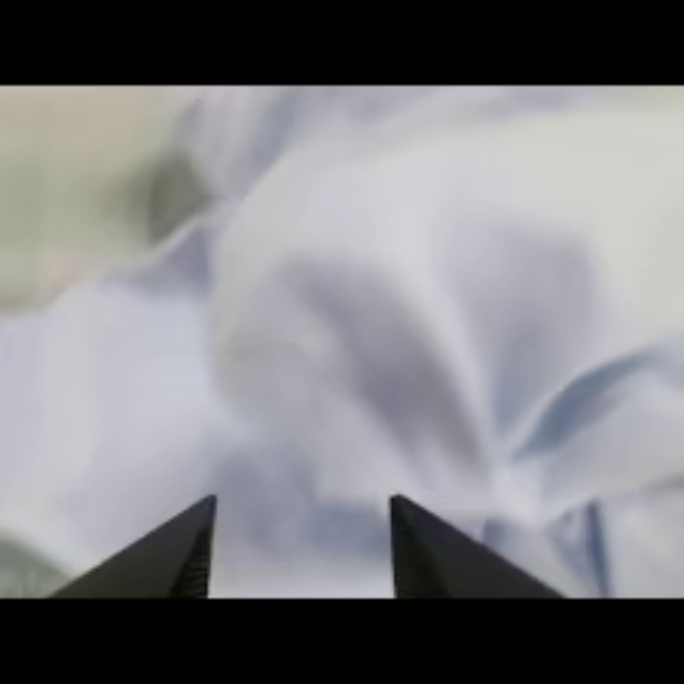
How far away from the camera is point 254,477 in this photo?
1.012 feet

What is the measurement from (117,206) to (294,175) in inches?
3.26

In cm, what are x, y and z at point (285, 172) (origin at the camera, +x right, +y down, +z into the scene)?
(-0.5, -9.4, 31.5)

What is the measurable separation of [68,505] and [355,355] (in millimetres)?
145

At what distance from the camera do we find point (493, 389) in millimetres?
299

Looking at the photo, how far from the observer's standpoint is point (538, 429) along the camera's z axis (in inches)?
11.66

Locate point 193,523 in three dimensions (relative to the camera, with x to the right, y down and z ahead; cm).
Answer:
(-2.5, 3.5, 16.9)

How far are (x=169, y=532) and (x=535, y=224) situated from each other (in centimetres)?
21.8

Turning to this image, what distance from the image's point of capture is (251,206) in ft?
1.037

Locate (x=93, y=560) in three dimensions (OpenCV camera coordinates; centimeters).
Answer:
(-9.1, 8.1, 31.2)

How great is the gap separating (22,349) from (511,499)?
0.746ft

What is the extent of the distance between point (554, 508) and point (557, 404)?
0.143 feet

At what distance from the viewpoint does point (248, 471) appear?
30.9 cm

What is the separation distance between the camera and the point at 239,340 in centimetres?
31.3

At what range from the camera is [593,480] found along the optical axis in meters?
0.292

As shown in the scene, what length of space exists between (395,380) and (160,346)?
106 mm

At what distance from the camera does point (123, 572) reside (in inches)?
5.49

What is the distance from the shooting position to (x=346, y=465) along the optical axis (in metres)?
0.304
